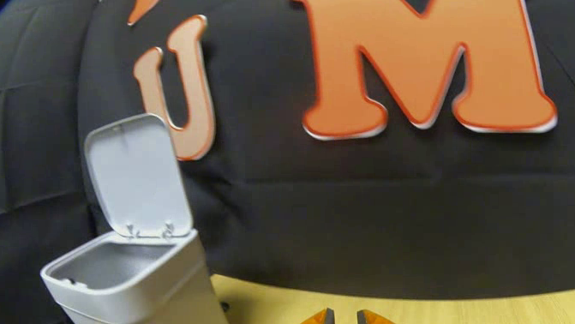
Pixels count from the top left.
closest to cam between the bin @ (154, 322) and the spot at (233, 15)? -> bin @ (154, 322)
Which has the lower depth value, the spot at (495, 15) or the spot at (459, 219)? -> spot at (495, 15)
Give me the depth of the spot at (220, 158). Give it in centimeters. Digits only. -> 54.4
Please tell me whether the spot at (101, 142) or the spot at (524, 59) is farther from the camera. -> spot at (101, 142)
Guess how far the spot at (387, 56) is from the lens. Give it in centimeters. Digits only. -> 34.5
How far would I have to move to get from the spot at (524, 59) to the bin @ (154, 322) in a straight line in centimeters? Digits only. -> 59.9
